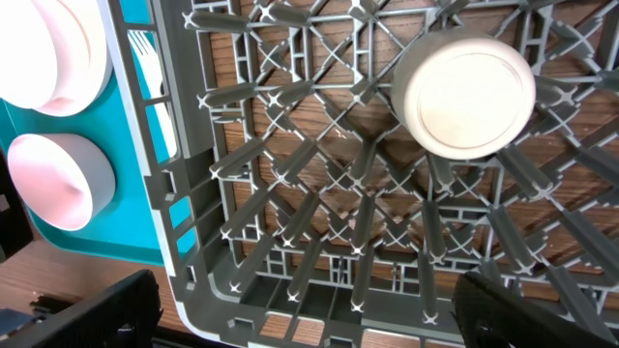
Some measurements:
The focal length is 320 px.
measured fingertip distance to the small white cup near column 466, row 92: 111 mm
